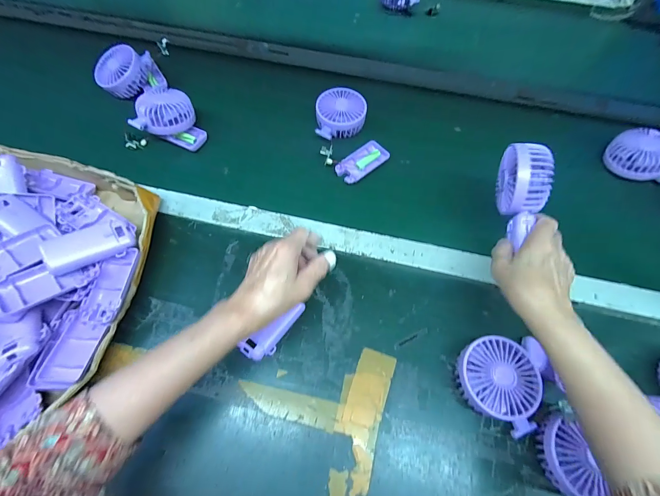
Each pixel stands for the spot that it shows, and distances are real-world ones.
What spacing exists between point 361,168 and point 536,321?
34.2cm

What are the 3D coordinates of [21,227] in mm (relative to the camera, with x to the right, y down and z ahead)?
(-389, -26, 398)

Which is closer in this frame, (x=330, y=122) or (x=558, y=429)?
(x=558, y=429)

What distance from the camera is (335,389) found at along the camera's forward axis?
1.260ft

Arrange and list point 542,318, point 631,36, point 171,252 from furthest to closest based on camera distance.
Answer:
point 631,36
point 171,252
point 542,318

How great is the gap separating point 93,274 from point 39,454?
0.22 metres

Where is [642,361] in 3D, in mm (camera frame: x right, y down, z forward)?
(538, 195, 544)

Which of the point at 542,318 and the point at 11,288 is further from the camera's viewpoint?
the point at 11,288

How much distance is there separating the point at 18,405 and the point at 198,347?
0.792 ft

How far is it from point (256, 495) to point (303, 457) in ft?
0.19

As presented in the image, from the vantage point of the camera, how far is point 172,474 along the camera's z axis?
34.1 centimetres

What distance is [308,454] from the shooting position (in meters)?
0.35

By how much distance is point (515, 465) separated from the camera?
35.5 cm

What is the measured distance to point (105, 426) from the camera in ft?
0.79

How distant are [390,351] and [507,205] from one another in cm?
23.3

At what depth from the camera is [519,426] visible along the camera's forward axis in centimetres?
34.9

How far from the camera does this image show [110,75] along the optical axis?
57.3 cm

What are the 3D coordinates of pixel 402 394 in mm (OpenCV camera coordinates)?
(88, 177, 383)

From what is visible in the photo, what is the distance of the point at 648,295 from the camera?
1.465 feet

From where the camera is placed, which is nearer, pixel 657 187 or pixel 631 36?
pixel 657 187

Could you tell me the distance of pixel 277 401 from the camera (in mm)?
377

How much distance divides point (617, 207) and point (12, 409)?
0.97 m

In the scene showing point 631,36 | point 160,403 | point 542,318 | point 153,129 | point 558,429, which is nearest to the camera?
point 160,403
